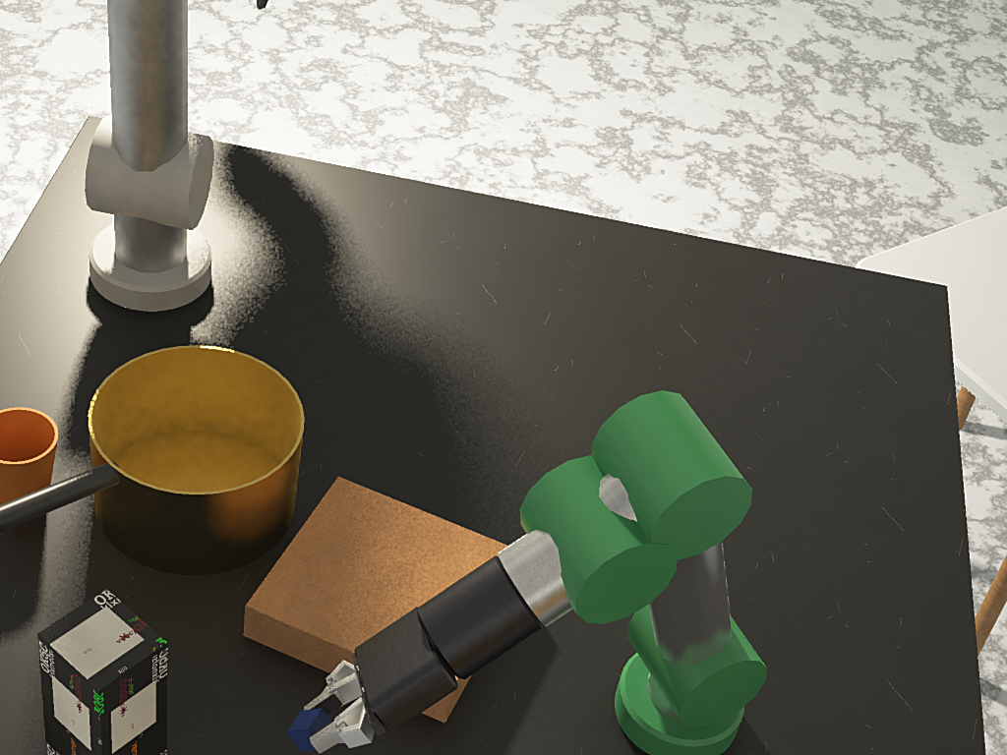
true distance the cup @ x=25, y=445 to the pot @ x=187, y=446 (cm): 16
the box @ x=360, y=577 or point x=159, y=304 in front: box @ x=360, y=577
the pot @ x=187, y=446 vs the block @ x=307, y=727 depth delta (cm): 42
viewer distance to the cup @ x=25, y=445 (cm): 165
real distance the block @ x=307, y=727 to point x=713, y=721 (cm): 39
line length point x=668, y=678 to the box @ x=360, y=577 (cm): 30
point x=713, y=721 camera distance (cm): 150
